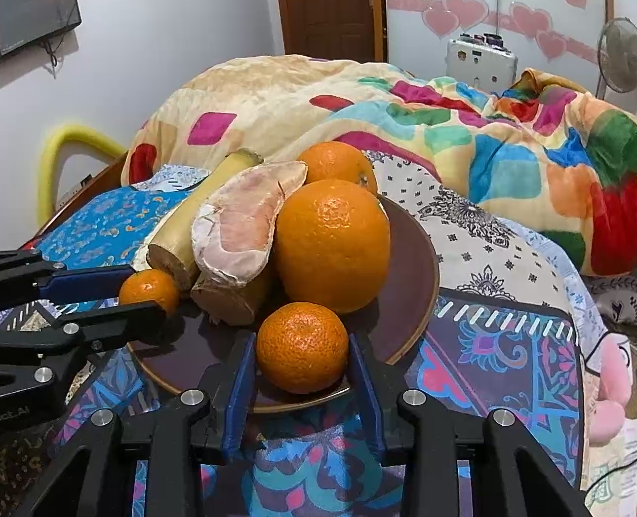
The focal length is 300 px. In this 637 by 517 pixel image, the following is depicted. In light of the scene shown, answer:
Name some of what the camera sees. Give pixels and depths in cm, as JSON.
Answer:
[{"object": "peeled pomelo segment", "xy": [239, 235], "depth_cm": 12.6}]

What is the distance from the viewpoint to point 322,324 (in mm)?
111

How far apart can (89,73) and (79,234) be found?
1.212m

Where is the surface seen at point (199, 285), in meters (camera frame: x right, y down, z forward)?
(-0.056, 0.013, 0.137)

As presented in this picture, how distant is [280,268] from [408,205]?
0.663ft

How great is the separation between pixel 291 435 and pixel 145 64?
5.582 ft

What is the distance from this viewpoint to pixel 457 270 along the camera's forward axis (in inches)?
7.19

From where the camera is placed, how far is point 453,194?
268mm

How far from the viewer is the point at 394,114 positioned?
493 mm

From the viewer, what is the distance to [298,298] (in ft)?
0.447

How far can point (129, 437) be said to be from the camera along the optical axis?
5.8cm

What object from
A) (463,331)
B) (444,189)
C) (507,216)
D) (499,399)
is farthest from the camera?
(507,216)

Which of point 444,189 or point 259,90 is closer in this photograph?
point 444,189

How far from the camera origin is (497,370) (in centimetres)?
13.3

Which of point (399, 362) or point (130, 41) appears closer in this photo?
point (399, 362)

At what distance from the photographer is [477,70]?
1136 mm

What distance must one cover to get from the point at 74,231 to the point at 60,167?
103.0 centimetres

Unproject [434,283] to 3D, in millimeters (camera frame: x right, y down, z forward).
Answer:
(61, 13, 152)
